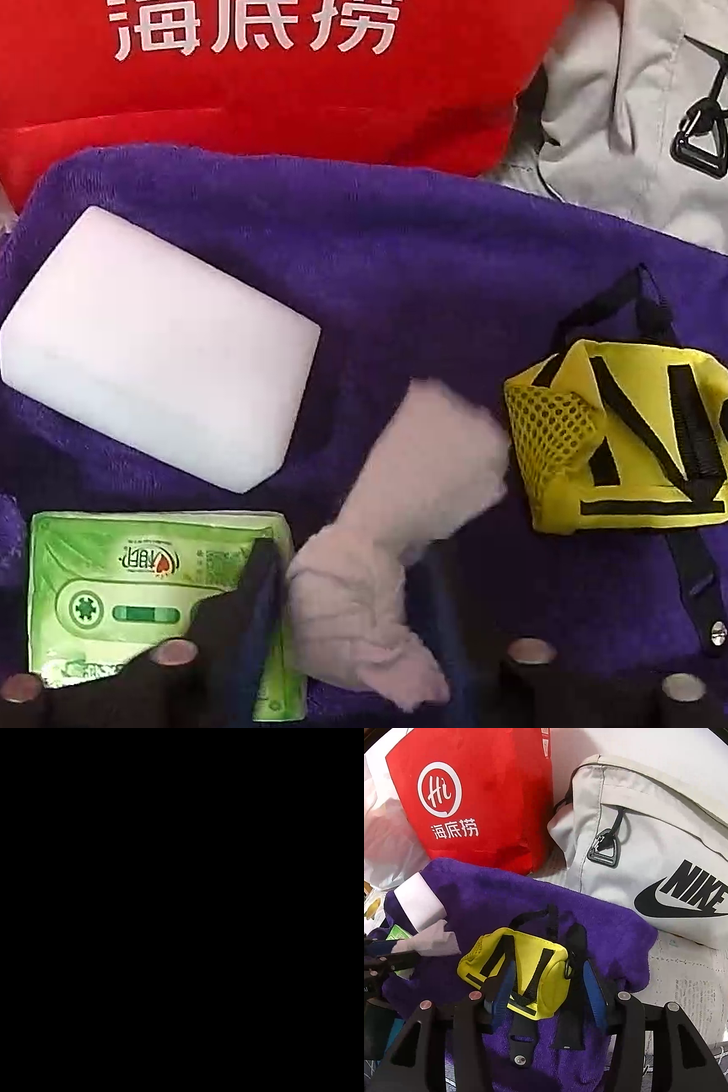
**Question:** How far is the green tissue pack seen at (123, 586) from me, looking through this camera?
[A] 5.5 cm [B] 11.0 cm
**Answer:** [B]

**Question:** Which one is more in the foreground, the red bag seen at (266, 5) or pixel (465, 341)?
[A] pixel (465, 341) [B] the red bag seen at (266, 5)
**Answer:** [B]

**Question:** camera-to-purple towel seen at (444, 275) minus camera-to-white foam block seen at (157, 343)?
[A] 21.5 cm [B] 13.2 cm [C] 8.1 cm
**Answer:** [C]

